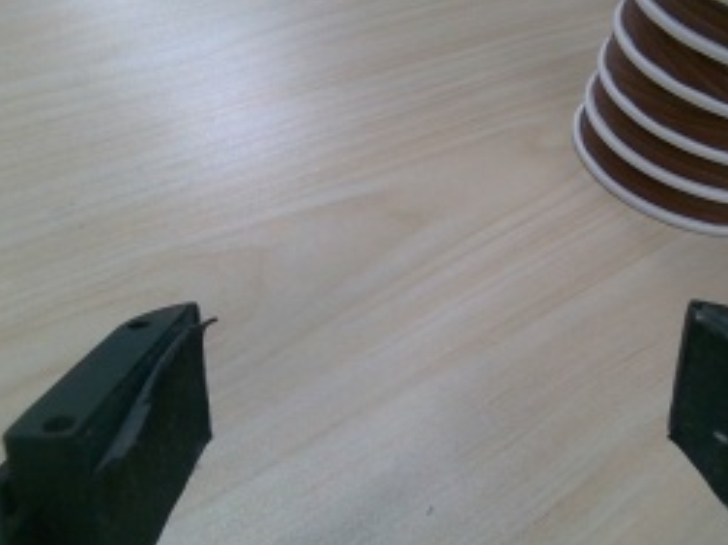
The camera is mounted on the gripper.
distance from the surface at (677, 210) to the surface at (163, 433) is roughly 0.190 metres
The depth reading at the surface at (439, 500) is 0.149 metres.
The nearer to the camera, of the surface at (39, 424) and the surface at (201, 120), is the surface at (39, 424).
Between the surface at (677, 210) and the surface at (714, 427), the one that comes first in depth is the surface at (714, 427).
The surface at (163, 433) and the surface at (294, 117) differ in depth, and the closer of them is the surface at (163, 433).
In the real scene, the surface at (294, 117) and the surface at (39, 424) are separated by 0.191 metres, point to point.
